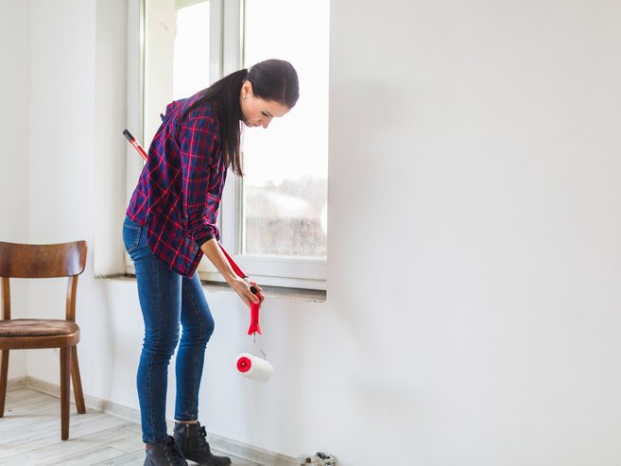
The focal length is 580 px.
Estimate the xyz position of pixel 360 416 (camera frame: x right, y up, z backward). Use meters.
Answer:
(0.15, -0.55, -1.72)

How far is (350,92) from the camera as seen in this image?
1754 mm

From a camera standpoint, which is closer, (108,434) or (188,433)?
(188,433)

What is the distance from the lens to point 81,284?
104 inches

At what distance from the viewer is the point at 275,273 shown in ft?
6.92

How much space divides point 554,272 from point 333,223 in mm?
663

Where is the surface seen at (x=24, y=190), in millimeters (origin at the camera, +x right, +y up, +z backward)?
(-1455, 216, -2913)

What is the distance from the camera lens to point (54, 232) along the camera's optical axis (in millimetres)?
2776

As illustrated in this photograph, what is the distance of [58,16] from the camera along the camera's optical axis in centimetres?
275

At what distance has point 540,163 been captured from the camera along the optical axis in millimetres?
1437

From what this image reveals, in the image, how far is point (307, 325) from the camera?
1.85 metres

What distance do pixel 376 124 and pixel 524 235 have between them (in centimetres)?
54

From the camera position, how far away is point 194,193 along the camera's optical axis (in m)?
1.59

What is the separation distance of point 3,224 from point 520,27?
2515 mm

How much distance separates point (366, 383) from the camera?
1.71m

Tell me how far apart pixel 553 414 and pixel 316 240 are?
0.94m

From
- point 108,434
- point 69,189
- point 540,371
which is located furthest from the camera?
point 69,189

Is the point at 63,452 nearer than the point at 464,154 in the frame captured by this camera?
No

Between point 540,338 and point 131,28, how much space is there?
7.25 feet

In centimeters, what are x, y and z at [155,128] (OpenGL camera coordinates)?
(-72, 48, -265)

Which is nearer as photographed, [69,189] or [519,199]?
[519,199]

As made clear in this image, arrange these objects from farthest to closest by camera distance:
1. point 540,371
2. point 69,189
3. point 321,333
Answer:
point 69,189, point 321,333, point 540,371

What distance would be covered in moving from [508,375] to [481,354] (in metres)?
0.08
